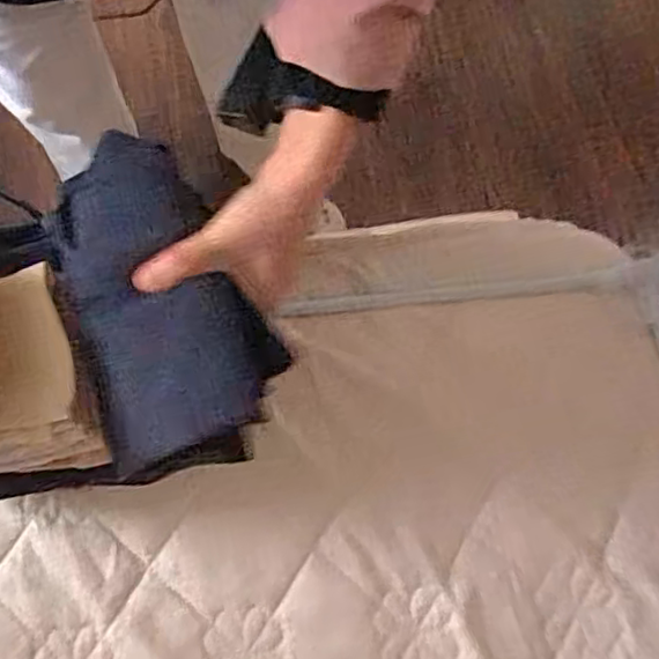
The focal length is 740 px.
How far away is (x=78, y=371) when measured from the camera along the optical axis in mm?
448

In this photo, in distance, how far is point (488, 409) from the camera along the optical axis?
2.057 feet

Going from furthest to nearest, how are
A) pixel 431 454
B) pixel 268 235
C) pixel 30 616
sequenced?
1. pixel 431 454
2. pixel 30 616
3. pixel 268 235

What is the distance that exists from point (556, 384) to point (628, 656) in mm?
195

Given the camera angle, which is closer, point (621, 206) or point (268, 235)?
point (268, 235)

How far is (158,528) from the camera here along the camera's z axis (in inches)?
21.55

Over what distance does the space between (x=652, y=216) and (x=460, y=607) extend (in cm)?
35.8

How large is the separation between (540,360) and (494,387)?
0.158 ft

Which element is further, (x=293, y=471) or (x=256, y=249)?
(x=293, y=471)

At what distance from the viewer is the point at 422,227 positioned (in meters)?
0.67

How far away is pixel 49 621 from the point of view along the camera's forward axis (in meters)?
0.52

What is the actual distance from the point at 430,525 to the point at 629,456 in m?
0.17

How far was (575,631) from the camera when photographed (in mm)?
581

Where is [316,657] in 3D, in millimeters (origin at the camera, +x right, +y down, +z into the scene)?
(-14, 225, 543)

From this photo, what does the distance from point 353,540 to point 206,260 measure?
25.4cm

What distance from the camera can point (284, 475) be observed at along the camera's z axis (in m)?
0.57

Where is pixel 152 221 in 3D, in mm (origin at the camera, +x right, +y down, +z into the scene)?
(-111, -68, 442)

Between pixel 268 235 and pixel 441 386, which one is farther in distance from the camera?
pixel 441 386

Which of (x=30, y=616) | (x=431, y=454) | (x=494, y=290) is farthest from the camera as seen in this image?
(x=494, y=290)

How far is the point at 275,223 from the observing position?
0.42m

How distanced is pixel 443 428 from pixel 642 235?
24.6 cm

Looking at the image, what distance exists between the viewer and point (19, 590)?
1.708 ft

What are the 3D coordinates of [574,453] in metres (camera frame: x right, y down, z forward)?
(0.185, 0.093, 0.627)
